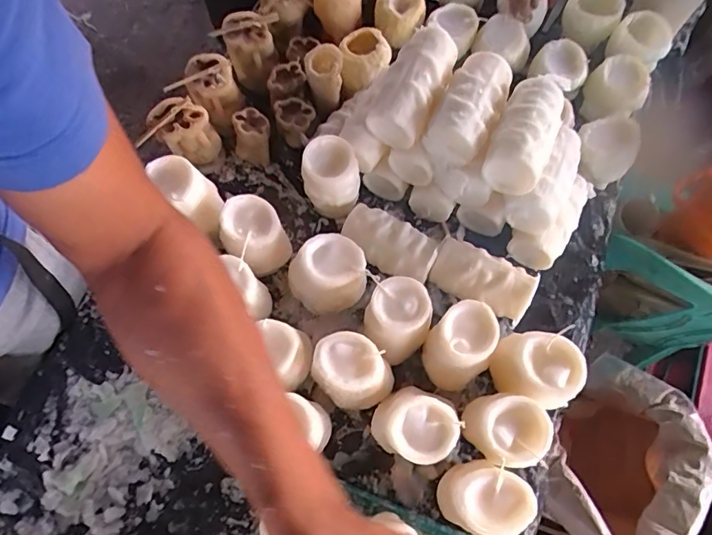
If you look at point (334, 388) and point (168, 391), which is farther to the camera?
point (334, 388)

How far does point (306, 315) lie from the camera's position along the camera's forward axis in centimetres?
59.9

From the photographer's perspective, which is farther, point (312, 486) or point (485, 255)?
point (485, 255)

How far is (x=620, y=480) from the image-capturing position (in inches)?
40.66

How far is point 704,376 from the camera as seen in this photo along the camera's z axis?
1.18 meters

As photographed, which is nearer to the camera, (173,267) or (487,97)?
(173,267)

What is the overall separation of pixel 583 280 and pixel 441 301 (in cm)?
17.9

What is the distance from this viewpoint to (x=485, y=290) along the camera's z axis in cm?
56.0

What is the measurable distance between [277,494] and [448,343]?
240 mm

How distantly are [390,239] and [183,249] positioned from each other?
29.4 centimetres

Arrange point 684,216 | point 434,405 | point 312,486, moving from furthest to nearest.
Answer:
point 684,216 > point 434,405 > point 312,486

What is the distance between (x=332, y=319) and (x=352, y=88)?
297mm

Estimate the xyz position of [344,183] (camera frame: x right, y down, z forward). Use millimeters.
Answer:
(-13, -92, 557)

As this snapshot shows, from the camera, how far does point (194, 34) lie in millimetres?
1508

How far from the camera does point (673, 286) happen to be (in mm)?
629

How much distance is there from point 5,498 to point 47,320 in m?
0.19

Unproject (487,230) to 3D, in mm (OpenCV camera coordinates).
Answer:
(165, -45, 620)

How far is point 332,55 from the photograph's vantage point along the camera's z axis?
1.973ft

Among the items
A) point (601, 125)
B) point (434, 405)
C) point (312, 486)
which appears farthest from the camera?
point (601, 125)

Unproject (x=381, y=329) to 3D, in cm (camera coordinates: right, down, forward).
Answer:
(2.6, 6.4, 50.1)

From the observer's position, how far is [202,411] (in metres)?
0.32

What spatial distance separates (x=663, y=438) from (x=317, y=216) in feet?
2.05

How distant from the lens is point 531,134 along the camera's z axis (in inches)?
19.54
